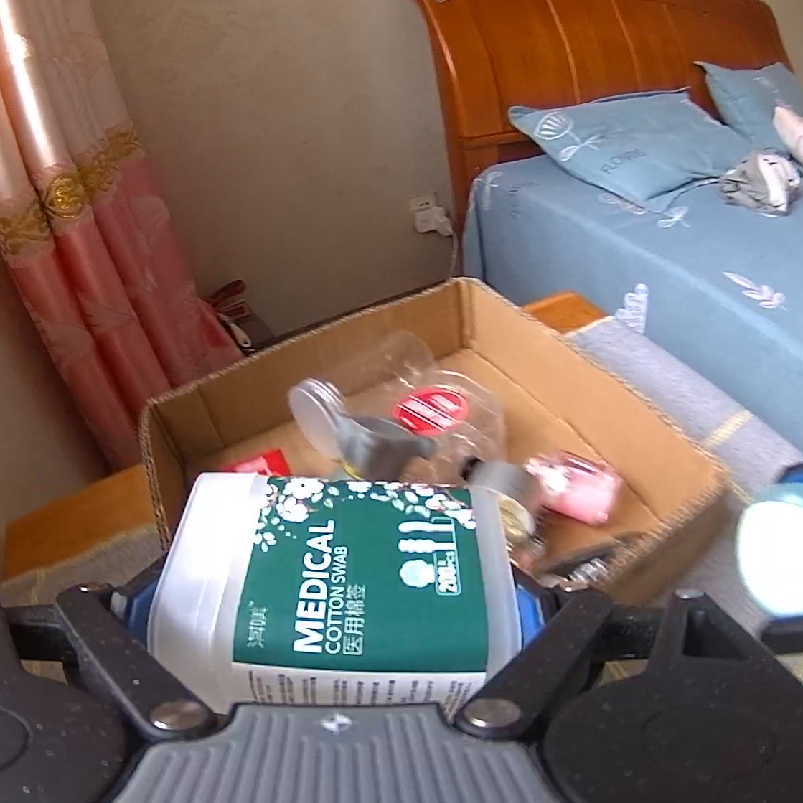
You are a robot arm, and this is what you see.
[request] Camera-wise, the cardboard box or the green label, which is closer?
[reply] The green label
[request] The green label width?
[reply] 5.3 cm
